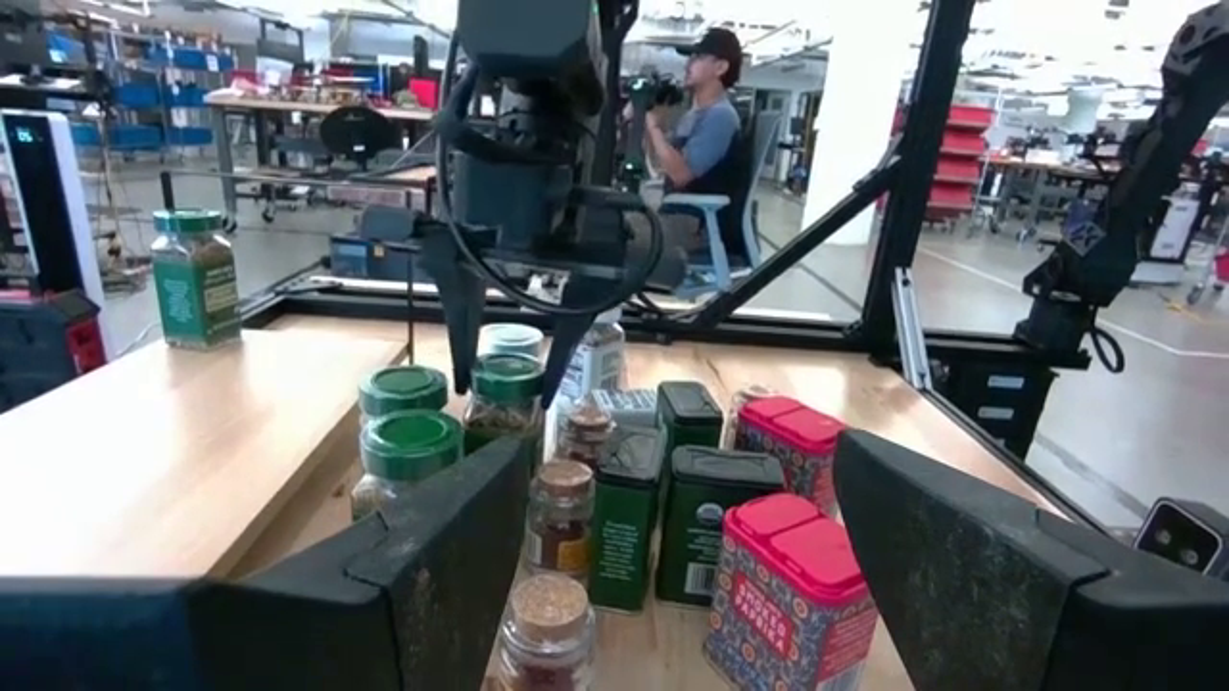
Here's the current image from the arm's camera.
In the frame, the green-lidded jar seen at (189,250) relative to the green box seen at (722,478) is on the left.
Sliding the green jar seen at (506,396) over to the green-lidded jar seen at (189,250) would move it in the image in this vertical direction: up.
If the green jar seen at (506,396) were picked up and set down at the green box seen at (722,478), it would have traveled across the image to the right.
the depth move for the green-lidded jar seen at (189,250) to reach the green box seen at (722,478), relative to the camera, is closer
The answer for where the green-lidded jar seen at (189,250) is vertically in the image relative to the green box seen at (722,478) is up.
